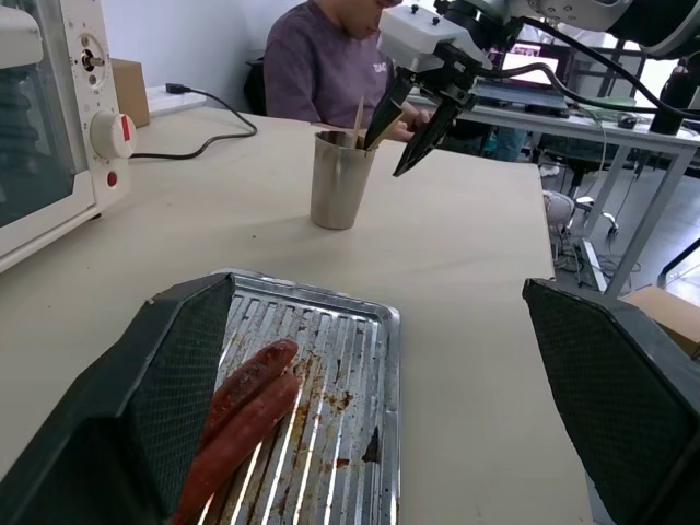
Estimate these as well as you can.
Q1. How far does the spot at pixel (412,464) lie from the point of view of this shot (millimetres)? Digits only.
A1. 207

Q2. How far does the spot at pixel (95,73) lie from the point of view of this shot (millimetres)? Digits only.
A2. 346

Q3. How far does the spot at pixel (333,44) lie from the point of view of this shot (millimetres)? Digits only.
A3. 1132

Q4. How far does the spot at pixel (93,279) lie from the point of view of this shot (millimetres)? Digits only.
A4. 318

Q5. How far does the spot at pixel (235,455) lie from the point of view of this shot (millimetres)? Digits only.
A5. 192

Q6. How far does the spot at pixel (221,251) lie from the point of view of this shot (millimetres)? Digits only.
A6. 371

